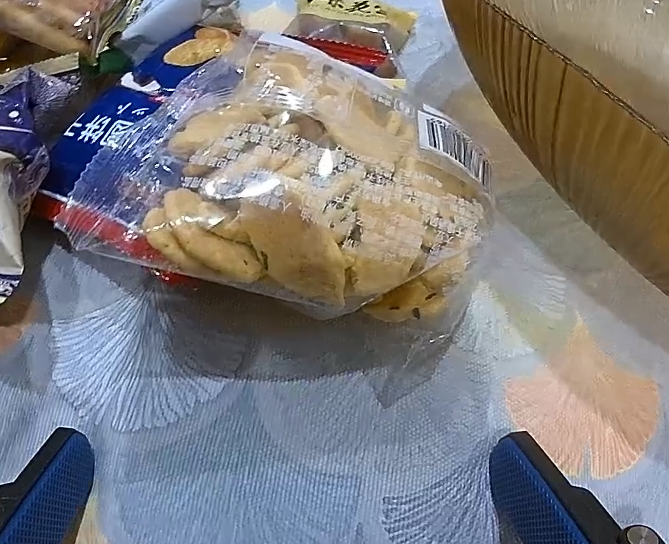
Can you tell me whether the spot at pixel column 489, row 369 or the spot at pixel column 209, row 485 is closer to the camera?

The spot at pixel column 209, row 485 is nearer.

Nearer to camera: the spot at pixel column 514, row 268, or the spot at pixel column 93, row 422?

The closer one is the spot at pixel column 93, row 422.

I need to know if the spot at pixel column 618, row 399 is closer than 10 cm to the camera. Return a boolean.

False

